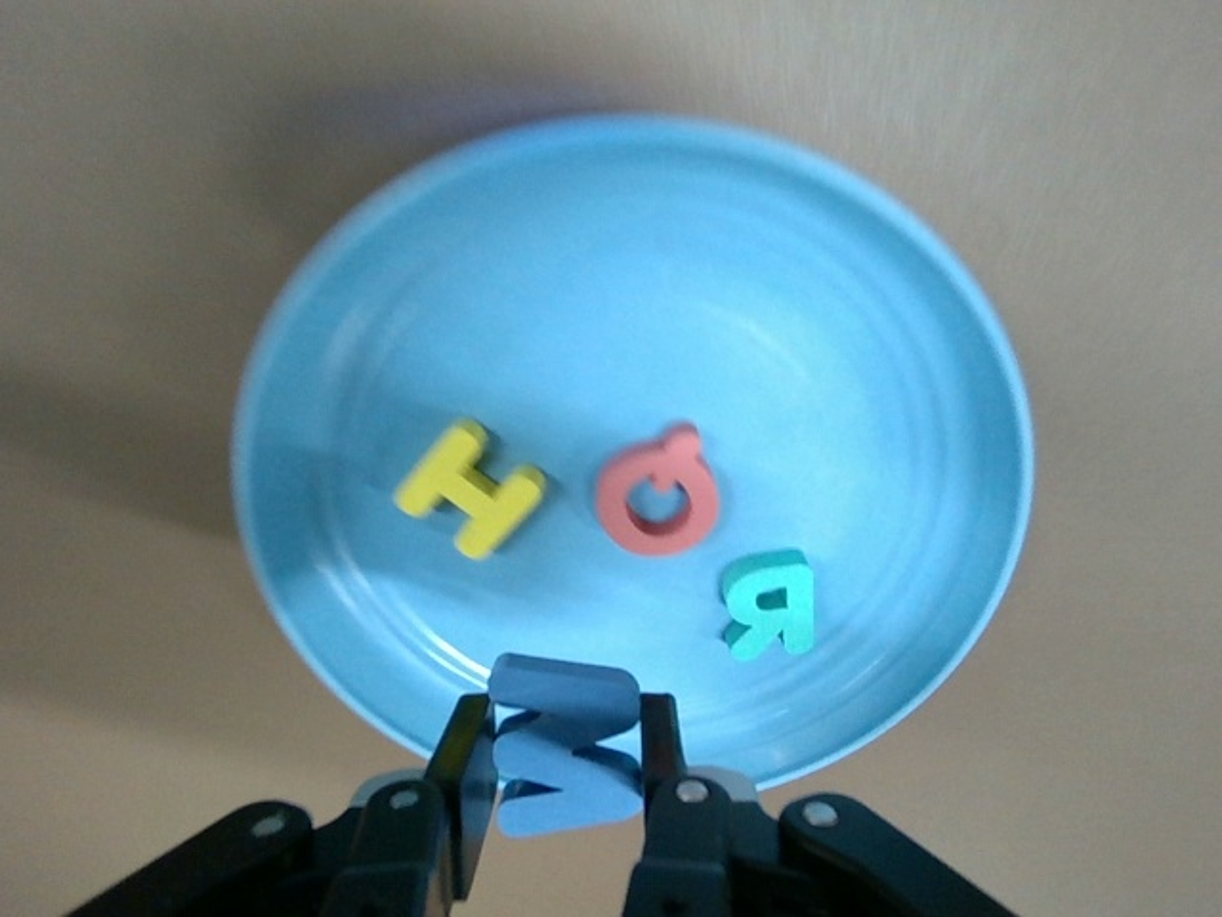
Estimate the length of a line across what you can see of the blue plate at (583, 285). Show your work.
Real size: about 18.6 cm
Opposite edges: (239, 408), (1032, 479)
Apparent size = sqrt((1032 - 239)^2 + (479 - 408)^2) = 796 px
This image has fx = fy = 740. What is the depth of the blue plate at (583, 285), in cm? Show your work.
Distance from the camera = focal length * real size / apparent size = 740 * 18.6 / 796 = 17.3 cm
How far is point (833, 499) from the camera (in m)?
0.20
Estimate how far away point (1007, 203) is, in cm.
17.2
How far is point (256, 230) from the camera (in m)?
0.17
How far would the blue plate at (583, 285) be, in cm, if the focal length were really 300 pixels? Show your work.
Distance from the camera = focal length * real size / apparent size = 300 * 18.6 / 796 = 7.0 cm
